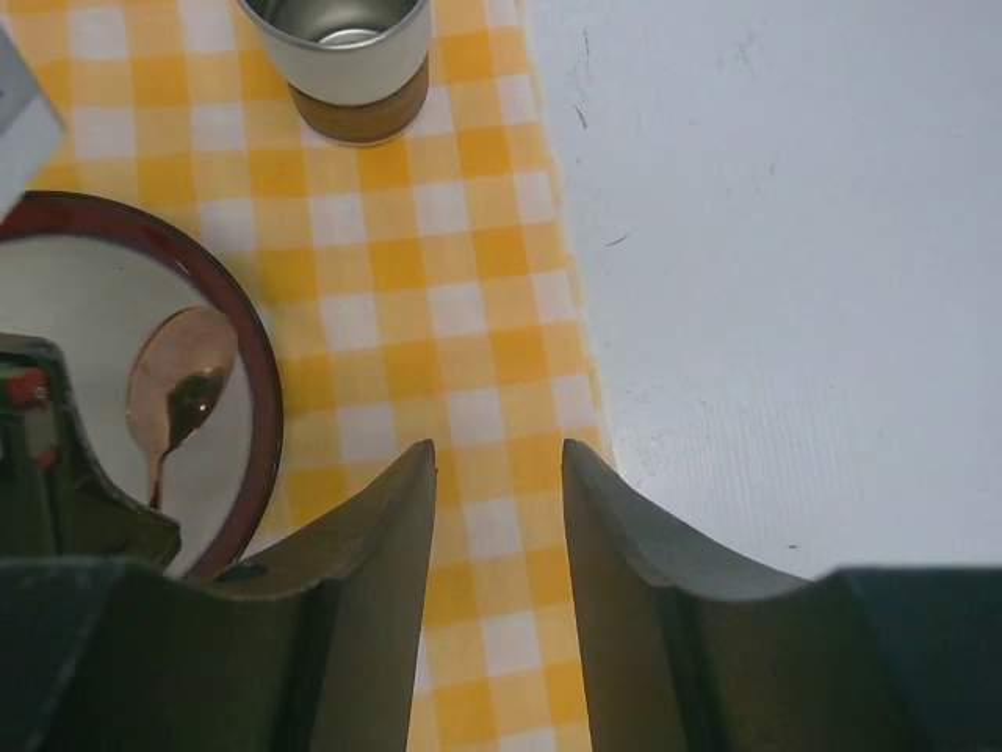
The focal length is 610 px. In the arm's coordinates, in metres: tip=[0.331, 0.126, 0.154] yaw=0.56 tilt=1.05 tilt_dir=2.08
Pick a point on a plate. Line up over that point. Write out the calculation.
Plate: pixel (96, 270)
Where the gripper would land: (474, 468)
Offset right in the picture ~ -0.169 m
Offset up in the picture ~ 0.087 m
Picture right, in the arm's axes = (cos(yaw), sin(yaw)) = (cos(0.56), sin(0.56)) = (0.847, 0.531)
Picture up, in the arm's axes = (-sin(yaw), cos(yaw)) = (-0.531, 0.847)
Move = offset right * picture right + offset up * picture up = -0.169 * (0.847, 0.531) + 0.087 * (-0.531, 0.847) = (-0.189, -0.016) m
Goal = tip + move = (0.331, 0.126) + (-0.189, -0.016) = (0.142, 0.110) m
Length of the move = sqrt((-0.189)**2 + (-0.016)**2) = 0.190 m
Already lined up (within 0.02 m)? 0.190 >= 0.02, so no
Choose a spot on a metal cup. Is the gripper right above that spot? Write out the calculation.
Metal cup: pixel (349, 55)
Where the gripper would land: (474, 468)
Offset right in the picture ~ -0.051 m
Offset up in the picture ~ 0.151 m
Picture right, in the arm's axes = (cos(yaw), sin(yaw)) = (cos(0.56), sin(0.56)) = (0.847, 0.531)
Picture up, in the arm's axes = (-sin(yaw), cos(yaw)) = (-0.531, 0.847)
Move = offset right * picture right + offset up * picture up = -0.051 * (0.847, 0.531) + 0.151 * (-0.531, 0.847) = (-0.123, 0.101) m
Goal = tip + move = (0.331, 0.126) + (-0.123, 0.101) = (0.208, 0.227) m
Length of the move = sqrt((-0.123)**2 + 0.101**2) = 0.159 m
Lined up (within 0.02 m)? 0.159 >= 0.02, so no
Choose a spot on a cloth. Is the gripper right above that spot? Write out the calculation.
Cloth: pixel (404, 270)
Where the gripper would land: (474, 468)
Offset right in the picture ~ -0.034 m
Offset up in the picture ~ 0.094 m
Picture right, in the arm's axes = (cos(yaw), sin(yaw)) = (cos(0.56), sin(0.56)) = (0.847, 0.531)
Picture up, in the arm's axes = (-sin(yaw), cos(yaw)) = (-0.531, 0.847)
Move = offset right * picture right + offset up * picture up = -0.034 * (0.847, 0.531) + 0.094 * (-0.531, 0.847) = (-0.079, 0.062) m
Goal = tip + move = (0.331, 0.126) + (-0.079, 0.062) = (0.252, 0.188) m
Length of the move = sqrt((-0.079)**2 + 0.062**2) = 0.100 m
Lined up (within 0.02 m)? 0.100 >= 0.02, so no
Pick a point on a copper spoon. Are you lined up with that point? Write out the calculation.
Copper spoon: pixel (182, 367)
Where the gripper would land: (474, 468)
Offset right in the picture ~ -0.111 m
Offset up in the picture ~ 0.037 m
Picture right, in the arm's axes = (cos(yaw), sin(yaw)) = (cos(0.56), sin(0.56)) = (0.847, 0.531)
Picture up, in the arm's axes = (-sin(yaw), cos(yaw)) = (-0.531, 0.847)
Move = offset right * picture right + offset up * picture up = -0.111 * (0.847, 0.531) + 0.037 * (-0.531, 0.847) = (-0.114, -0.028) m
Goal = tip + move = (0.331, 0.126) + (-0.114, -0.028) = (0.217, 0.098) m
Length of the move = sqrt((-0.114)**2 + (-0.028)**2) = 0.117 m
Lined up (within 0.02 m)? 0.117 >= 0.02, so no
